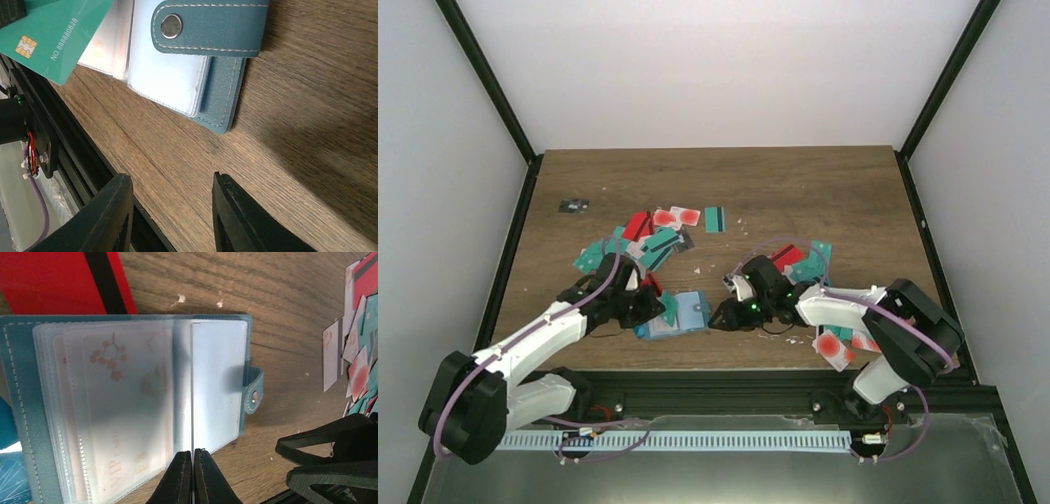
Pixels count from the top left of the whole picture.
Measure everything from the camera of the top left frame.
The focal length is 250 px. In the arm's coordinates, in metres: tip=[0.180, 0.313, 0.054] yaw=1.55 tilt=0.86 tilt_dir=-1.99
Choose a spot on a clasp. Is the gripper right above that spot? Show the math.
Clasp: at (209, 27)
Going straight down, the gripper lands at: (235, 160)
Offset right in the image ≈ 0.003 m
Offset up in the image ≈ 0.060 m
Image right, in the arm's axes = (cos(yaw), sin(yaw)) = (cos(1.55), sin(1.55)) = (0.021, 1.000)
Image up, in the arm's axes = (-sin(yaw), cos(yaw)) = (-1.000, 0.021)
Move = offset right × image right + offset up × image up = 0.003 × (0.021, 1.000) + 0.060 × (-1.000, 0.021) = (-0.060, 0.004) m
Target = tip + move = (0.180, 0.313) + (-0.060, 0.004) = (0.120, 0.317) m
Distance to move = √((-0.060)² + 0.004²) = 0.060 m
Lined up (within 0.02 m)? 0.060 ≥ 0.02, so no
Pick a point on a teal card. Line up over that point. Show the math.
Teal card: at (65, 6)
Going straight down, the gripper lands at: (235, 160)
Offset right in the image ≈ -0.075 m
Offset up in the image ≈ 0.075 m
Image right, in the arm's axes = (cos(yaw), sin(yaw)) = (cos(1.55), sin(1.55)) = (0.021, 1.000)
Image up, in the arm's axes = (-sin(yaw), cos(yaw)) = (-1.000, 0.021)
Move = offset right × image right + offset up × image up = -0.075 × (0.021, 1.000) + 0.075 × (-1.000, 0.021) = (-0.077, -0.073) m
Target = tip + move = (0.180, 0.313) + (-0.077, -0.073) = (0.103, 0.240) m
Distance to move = √((-0.077)² + (-0.073)²) = 0.106 m
Already lined up (within 0.02 m)? 0.106 ≥ 0.02, so no
